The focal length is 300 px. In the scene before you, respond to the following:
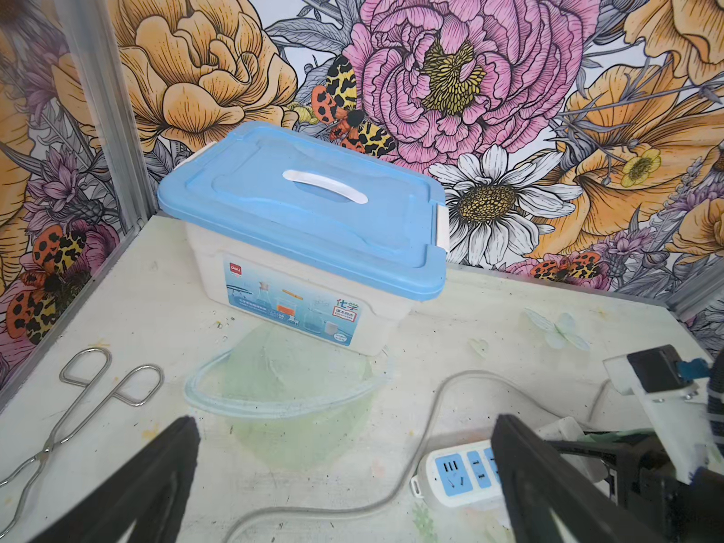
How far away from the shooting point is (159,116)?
0.479 m

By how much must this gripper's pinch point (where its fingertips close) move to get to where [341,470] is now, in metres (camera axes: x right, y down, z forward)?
(-0.019, 0.160, 0.250)

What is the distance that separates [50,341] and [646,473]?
0.634 metres

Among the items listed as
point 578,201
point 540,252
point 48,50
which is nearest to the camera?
point 48,50

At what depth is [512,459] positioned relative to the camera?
9.0 centimetres

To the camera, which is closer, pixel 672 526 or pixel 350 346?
pixel 672 526

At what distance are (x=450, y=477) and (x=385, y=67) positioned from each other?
1.674 feet

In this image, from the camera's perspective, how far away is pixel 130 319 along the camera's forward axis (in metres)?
0.396

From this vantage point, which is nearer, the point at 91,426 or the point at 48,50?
the point at 91,426

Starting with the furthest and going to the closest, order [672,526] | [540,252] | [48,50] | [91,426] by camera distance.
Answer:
[540,252] > [48,50] > [91,426] > [672,526]

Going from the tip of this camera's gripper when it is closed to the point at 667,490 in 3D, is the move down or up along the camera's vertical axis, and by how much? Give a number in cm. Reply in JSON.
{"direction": "down", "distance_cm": 11.1}

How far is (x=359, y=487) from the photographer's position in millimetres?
339

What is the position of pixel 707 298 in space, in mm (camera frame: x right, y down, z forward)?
(795, 57, 740)

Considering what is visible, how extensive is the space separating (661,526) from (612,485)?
0.175 ft

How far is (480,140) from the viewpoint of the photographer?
52.0cm

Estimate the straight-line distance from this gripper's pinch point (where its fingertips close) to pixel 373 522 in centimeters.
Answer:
29.9

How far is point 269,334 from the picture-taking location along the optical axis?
1.422 ft

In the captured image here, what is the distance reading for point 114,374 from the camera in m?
0.349

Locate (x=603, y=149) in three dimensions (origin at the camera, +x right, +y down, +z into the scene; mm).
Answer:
(412, -196, 533)

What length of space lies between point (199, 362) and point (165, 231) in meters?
0.253

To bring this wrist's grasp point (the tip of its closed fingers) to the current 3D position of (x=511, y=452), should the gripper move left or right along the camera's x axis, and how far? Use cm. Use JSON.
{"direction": "right", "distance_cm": 4.7}

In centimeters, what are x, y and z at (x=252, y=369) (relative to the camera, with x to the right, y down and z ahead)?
(-14.3, 11.9, 39.4)

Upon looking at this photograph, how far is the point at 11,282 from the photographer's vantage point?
0.341 meters

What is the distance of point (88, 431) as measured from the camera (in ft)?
1.012

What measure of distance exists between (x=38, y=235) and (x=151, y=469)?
0.472m

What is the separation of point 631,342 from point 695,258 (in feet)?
0.903

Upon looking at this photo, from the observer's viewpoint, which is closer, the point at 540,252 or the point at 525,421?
the point at 525,421
